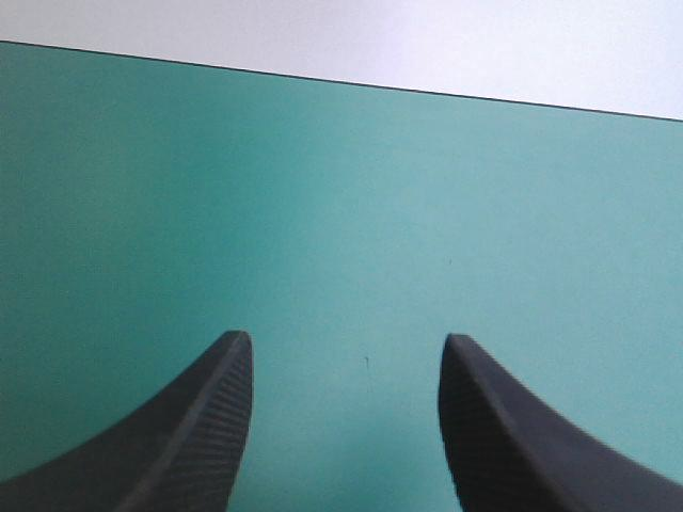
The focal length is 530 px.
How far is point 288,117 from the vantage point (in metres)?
0.42

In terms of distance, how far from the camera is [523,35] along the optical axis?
43.2 cm

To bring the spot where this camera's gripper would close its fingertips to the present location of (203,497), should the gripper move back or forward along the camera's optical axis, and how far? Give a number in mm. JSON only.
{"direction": "back", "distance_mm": 36}

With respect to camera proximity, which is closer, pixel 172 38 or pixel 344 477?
pixel 344 477

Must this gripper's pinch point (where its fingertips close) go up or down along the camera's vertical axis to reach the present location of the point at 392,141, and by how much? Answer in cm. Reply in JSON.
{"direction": "up", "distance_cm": 10.2}

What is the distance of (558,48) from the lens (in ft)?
1.40

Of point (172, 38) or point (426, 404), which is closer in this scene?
point (426, 404)

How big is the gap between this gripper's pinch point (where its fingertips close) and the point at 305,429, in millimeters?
237

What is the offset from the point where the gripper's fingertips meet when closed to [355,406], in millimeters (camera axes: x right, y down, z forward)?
(9, 81, 218)

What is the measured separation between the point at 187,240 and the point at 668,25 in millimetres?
414

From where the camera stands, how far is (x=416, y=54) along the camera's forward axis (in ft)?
1.43

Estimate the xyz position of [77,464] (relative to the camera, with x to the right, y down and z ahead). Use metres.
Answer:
(-0.034, 0.030, 0.068)

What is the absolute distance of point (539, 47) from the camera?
0.43 meters

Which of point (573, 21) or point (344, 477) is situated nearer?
point (344, 477)

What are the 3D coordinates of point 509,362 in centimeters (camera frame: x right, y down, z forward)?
(10.9, 8.5, 34.3)

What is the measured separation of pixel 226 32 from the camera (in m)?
0.46

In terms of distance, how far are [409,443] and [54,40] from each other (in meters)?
0.45

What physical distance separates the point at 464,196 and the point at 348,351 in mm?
140

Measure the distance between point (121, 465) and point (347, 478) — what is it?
28.7cm

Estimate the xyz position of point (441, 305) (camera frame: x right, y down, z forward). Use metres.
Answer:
(0.069, 0.051, 0.359)

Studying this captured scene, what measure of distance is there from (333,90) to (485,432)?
37.1 cm

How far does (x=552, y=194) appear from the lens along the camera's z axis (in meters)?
0.38

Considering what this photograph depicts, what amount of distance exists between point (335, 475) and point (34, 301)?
247mm

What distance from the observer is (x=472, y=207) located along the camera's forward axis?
1.255ft

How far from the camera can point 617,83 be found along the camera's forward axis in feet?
1.34
